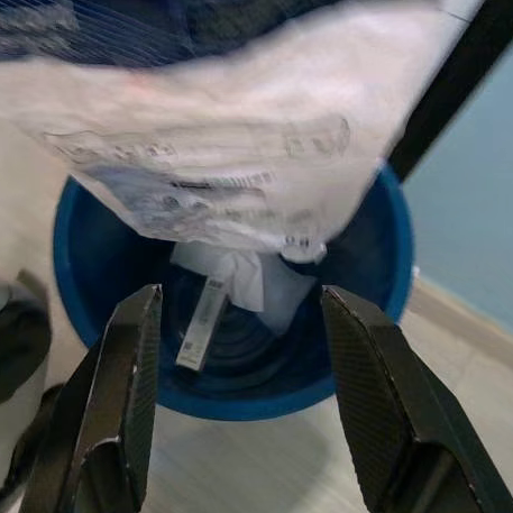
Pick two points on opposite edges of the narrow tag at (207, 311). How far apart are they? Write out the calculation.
Actual size ≈ 11.8 cm
Edges: (188, 367), (219, 280)
Size in pixels = √((219 - 188)² + (367 - 280)²) = 92 px
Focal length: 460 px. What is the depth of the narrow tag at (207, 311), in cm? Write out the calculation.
Depth = focal length · actual size / size in pixels = 460 · 11.8 / 92 = 59.0 cm
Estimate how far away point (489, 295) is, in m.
0.55
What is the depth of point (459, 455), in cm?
6.4
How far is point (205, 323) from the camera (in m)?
0.59
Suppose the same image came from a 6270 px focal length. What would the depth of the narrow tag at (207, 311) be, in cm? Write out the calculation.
Depth = focal length · actual size / size in pixels = 6270 · 11.8 / 92 = 804.2 cm
